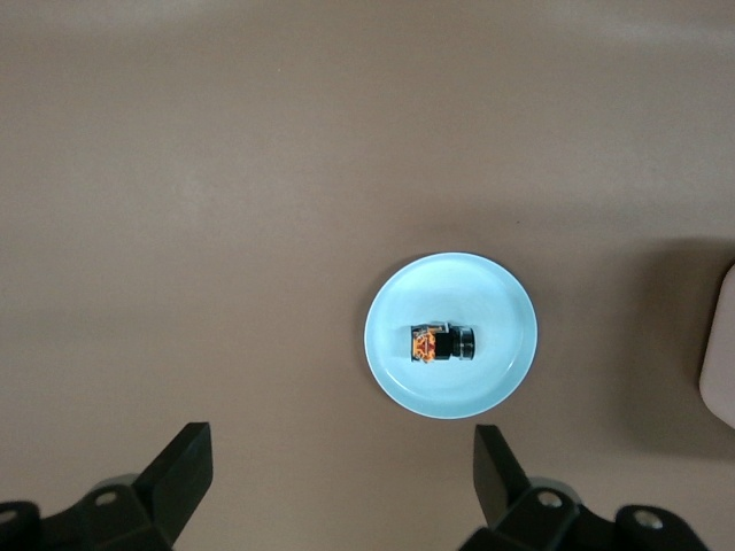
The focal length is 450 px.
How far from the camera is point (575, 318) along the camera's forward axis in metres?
0.494

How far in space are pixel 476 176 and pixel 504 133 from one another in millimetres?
52

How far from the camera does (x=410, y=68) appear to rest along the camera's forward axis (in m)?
0.451

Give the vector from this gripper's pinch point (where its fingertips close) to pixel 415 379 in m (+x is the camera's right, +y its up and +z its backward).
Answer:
(0.060, -0.049, -0.335)

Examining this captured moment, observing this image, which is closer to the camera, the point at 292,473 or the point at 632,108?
the point at 632,108

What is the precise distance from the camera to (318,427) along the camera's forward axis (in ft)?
1.689

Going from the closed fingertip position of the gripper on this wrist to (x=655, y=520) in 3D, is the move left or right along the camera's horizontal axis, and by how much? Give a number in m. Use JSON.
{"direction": "right", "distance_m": 0.071}

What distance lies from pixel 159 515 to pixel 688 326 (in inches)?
22.03

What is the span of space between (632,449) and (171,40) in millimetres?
677

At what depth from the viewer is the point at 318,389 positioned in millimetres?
507

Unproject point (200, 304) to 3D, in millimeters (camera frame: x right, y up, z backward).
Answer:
(-189, -27, -491)

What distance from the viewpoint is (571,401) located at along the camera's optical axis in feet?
1.671

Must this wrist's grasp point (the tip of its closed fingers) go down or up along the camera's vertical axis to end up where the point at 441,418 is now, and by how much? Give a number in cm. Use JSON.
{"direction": "down", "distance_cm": 9.0}

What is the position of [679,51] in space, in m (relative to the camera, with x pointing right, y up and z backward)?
(0.313, 0.233, -0.449)

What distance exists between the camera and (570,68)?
451mm

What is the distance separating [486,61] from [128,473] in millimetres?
612

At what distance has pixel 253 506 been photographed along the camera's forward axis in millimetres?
531

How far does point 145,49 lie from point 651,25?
20.16 inches

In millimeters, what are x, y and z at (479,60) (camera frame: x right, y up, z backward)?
(110, 224, -449)

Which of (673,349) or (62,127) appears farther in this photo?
(673,349)

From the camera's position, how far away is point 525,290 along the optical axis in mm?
472

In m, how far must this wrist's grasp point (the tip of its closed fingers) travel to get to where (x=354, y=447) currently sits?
0.379

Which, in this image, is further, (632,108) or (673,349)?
(673,349)

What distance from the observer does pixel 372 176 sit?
46.8 centimetres

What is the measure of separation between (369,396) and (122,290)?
0.980 ft
